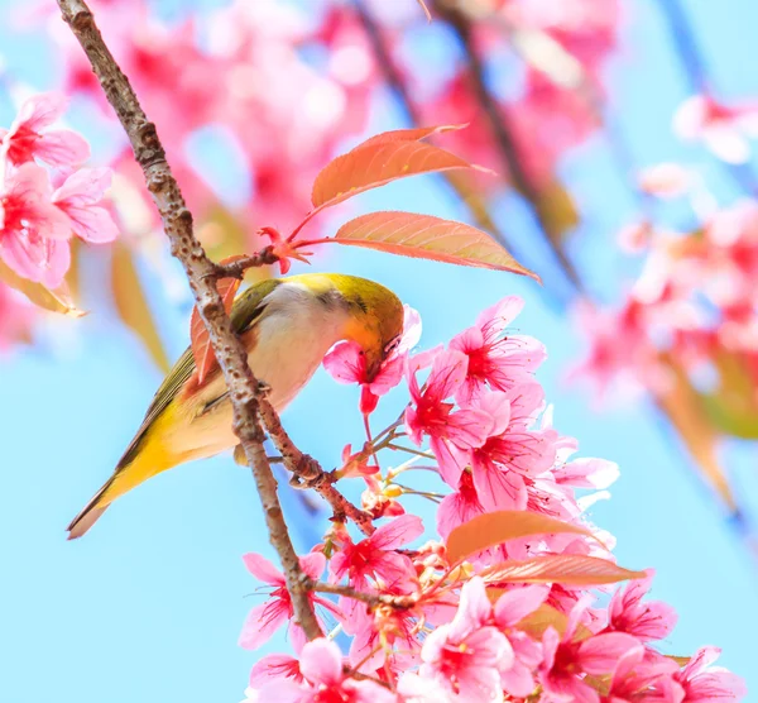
Comparing the thin twig at column 311, row 470 with the bird at column 274, row 362, the object at greater depth is the bird.
distance from the thin twig at column 311, row 470 to the red leaf at column 428, row 242 is roughly 5.5 cm
In this image, the depth of the red leaf at column 428, row 242 is roughly 31.6 cm.
In the real scene, the bird at column 274, row 362 and pixel column 36, row 143 are separated by 12.1 cm, point to point.
The direct distance between pixel column 70, row 68 and pixel column 658, row 250 works out to 23.7 cm.
Comparing pixel column 411, row 229 with pixel column 658, row 250, the nearer to the camera is pixel column 411, row 229.
